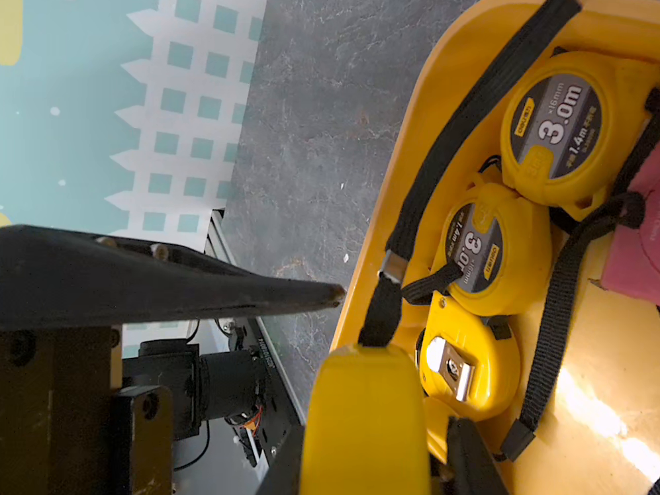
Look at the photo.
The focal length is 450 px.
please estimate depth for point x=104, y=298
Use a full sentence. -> The distance from the camera to point x=104, y=298 is 117 millimeters.
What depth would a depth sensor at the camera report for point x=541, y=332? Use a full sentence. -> Point x=541, y=332 has a depth from the camera of 208 millimeters.
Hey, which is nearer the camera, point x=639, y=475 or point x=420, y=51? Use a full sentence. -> Comparing how far point x=639, y=475 and point x=420, y=51 are from the camera, the nearer is point x=639, y=475.
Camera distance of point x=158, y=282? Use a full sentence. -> Point x=158, y=282 lies at roughly 119 millimeters from the camera.
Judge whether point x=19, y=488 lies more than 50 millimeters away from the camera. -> yes
